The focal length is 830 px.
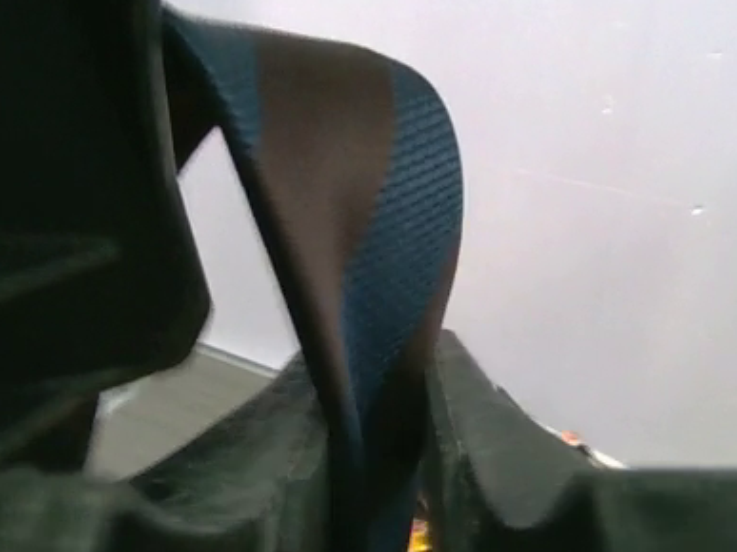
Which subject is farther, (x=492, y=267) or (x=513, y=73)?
(x=492, y=267)

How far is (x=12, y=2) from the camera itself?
2.97 inches

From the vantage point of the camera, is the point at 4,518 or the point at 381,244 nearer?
the point at 4,518

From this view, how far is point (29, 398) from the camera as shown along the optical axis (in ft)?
0.326

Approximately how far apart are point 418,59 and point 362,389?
500mm

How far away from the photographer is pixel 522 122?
0.564 meters

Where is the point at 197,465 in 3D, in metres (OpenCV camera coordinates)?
(-0.017, 0.019, 0.084)

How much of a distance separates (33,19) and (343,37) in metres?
0.547

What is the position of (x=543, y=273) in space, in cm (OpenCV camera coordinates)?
(13.0, -0.2, 60.5)

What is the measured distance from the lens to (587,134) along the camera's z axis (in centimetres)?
54.6

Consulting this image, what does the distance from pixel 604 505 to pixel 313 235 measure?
0.248ft

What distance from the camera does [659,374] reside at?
59.2 centimetres

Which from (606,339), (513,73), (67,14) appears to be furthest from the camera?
(606,339)

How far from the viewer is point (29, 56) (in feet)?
0.264

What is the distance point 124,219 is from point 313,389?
32 millimetres

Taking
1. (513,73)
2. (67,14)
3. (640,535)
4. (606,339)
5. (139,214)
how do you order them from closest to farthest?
(640,535) < (67,14) < (139,214) < (513,73) < (606,339)

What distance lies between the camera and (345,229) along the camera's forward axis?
11.1 centimetres

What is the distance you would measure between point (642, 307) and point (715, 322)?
49 millimetres

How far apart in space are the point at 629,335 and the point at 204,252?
0.391 meters

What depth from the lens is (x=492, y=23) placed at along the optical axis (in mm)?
546

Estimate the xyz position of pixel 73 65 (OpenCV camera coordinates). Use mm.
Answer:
(-31, -22, 86)

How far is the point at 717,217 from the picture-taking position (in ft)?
1.723
